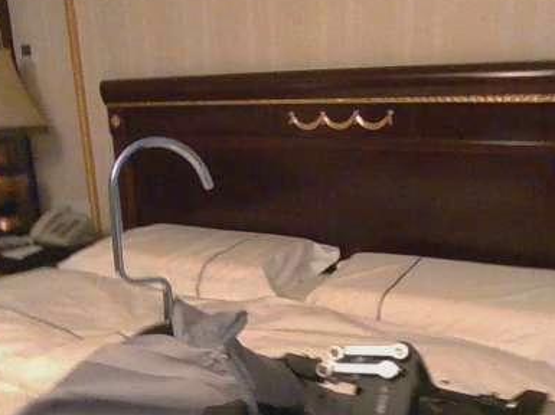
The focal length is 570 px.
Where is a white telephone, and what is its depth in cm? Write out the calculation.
Pixel: (62, 226)
Edges: (32, 226), (92, 226)
Size in the image = 92 − 32 = 60 px
Physical size ≈ 22.5 cm
Depth = focal length × physical size ÷ size in the image = 570 × 22.5 ÷ 60 = 213.8 cm
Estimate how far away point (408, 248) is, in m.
1.74
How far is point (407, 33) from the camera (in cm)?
162.1
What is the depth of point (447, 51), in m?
1.58
